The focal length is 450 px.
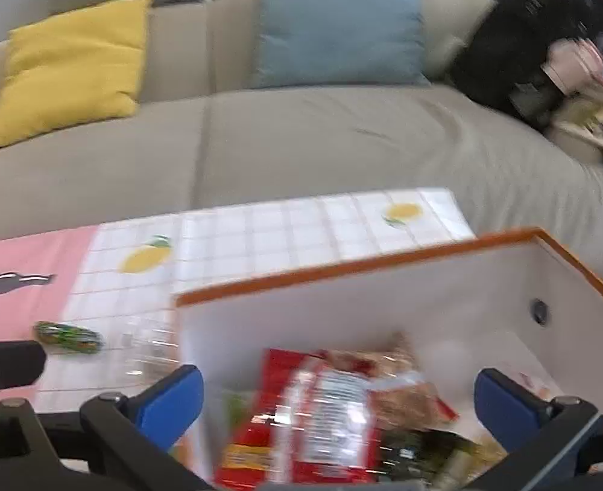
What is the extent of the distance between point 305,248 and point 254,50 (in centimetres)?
87.2

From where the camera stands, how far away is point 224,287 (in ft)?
0.981

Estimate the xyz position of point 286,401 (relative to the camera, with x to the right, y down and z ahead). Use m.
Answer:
(-0.010, 0.095, 0.266)

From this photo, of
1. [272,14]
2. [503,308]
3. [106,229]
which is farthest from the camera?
[272,14]

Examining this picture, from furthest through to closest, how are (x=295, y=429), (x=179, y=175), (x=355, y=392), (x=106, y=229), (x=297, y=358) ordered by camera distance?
(x=179, y=175)
(x=106, y=229)
(x=297, y=358)
(x=355, y=392)
(x=295, y=429)

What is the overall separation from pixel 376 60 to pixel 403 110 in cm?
26.3

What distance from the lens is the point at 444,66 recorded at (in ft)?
3.642

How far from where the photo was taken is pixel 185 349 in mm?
288

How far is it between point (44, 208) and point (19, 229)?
61 millimetres

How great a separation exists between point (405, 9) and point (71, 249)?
3.341 ft

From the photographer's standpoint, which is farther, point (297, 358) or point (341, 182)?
point (341, 182)

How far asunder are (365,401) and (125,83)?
1018 mm

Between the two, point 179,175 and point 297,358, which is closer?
point 297,358

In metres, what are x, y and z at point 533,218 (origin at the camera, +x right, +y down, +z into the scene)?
(0.412, -0.052, 0.732)

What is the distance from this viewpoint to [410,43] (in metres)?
1.090

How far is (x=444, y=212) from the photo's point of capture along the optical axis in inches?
24.05

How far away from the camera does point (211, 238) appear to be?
572 mm

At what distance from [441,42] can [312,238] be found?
0.854 m

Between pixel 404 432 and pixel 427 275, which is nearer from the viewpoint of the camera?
pixel 404 432

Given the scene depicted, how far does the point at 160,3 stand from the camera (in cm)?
115.6

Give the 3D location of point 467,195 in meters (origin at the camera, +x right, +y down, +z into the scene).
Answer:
(0.274, -0.084, 0.716)

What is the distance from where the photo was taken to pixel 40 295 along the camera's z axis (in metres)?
0.489

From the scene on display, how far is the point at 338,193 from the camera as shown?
67.3 centimetres
